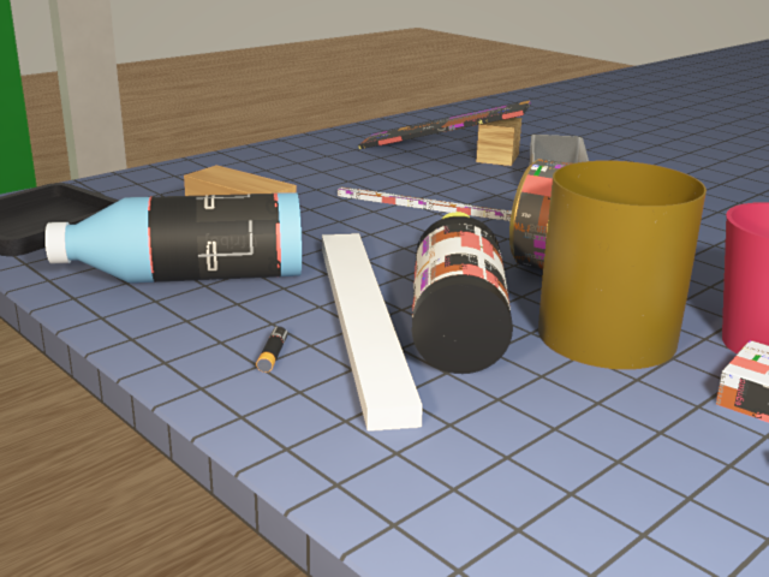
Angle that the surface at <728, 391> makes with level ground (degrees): 90
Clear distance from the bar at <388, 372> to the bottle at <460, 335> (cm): 0.9
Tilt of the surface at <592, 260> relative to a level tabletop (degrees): 90
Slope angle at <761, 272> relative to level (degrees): 82
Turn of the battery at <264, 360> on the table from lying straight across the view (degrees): 83
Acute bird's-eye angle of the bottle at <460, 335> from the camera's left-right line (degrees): 87
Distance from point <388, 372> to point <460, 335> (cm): 5.2
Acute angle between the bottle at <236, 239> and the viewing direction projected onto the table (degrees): 80
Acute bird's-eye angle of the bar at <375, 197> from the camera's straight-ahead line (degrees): 70
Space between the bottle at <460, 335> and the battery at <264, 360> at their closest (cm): 8.5
